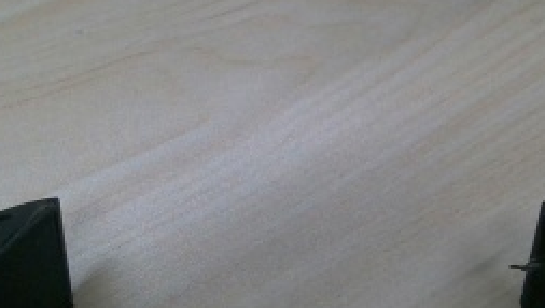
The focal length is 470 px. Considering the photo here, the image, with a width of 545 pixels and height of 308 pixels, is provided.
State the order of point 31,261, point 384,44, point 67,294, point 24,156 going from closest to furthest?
point 31,261, point 67,294, point 24,156, point 384,44

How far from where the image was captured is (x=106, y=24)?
0.136 meters

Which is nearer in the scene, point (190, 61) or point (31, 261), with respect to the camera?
point (31, 261)

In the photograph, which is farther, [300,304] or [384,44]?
[384,44]

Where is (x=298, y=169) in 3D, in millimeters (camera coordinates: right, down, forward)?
(6, 4, 115)

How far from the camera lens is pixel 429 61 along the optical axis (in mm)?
133

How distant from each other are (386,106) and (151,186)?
64 millimetres

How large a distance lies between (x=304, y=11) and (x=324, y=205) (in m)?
0.062

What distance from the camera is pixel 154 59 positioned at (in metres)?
0.130

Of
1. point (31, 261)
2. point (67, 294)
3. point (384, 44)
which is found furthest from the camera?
point (384, 44)

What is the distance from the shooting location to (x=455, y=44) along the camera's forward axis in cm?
13.7

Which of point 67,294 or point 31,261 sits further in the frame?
point 67,294

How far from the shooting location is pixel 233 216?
0.109 meters

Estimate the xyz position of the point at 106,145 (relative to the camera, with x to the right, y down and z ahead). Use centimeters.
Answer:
(-4.2, -0.2, 11.6)

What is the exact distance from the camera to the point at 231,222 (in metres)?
0.108

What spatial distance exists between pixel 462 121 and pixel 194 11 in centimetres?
8.1

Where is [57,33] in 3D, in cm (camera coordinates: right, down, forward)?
(-6.1, -3.4, 13.4)

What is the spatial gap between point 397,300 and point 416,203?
0.95 inches

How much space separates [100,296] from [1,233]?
0.115 ft

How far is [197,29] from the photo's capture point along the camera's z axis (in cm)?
13.6

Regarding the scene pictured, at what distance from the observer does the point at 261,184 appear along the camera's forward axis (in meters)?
0.113

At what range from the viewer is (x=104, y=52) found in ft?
0.430
